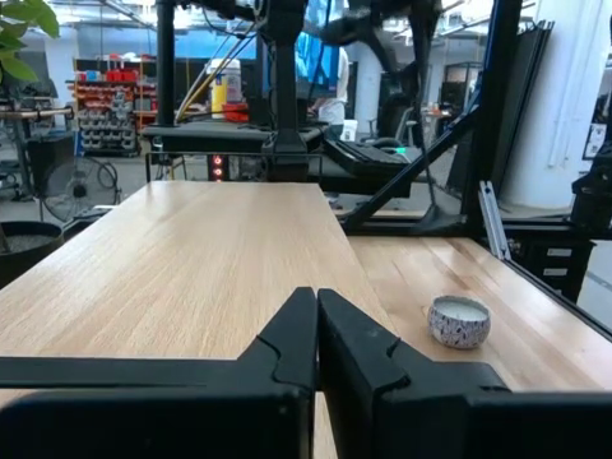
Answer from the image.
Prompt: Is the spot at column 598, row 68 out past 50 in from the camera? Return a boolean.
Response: true

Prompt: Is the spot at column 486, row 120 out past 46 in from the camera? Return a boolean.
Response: false

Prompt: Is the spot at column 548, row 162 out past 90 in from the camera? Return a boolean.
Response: true

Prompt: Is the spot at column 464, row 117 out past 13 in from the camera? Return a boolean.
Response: true

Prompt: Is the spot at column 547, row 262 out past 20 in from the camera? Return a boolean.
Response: true

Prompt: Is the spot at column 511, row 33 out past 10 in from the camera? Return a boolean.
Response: true

